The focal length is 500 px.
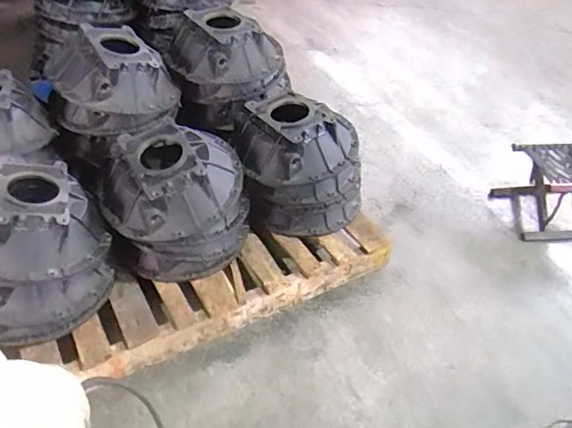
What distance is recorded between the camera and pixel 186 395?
1.23m

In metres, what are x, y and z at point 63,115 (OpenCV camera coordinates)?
(-0.641, -0.283, 1.400)

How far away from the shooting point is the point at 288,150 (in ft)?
4.43

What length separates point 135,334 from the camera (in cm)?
124.9

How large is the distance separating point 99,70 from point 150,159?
0.29 metres

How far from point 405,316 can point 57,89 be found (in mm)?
1176

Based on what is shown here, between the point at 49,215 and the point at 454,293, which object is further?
the point at 454,293

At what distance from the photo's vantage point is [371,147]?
211.6 cm

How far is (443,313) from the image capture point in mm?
1460

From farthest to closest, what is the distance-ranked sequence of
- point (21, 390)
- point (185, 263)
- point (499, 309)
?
point (499, 309) > point (185, 263) > point (21, 390)

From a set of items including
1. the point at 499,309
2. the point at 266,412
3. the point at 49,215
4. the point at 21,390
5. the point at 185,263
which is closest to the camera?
the point at 21,390

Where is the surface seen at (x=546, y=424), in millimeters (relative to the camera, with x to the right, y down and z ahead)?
(618, 501, 1227)

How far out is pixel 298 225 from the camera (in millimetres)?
1497

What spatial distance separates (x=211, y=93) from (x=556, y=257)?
3.984 ft

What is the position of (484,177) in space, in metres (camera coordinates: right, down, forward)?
(0.744, -0.138, 1.908)

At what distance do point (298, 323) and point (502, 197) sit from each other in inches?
36.11

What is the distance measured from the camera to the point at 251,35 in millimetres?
1567

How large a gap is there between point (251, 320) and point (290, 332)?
113mm

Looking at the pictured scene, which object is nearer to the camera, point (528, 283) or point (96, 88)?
point (96, 88)

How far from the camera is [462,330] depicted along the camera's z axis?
55.87 inches

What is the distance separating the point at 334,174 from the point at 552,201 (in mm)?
834

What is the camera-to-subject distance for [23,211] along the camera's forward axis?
3.534 feet
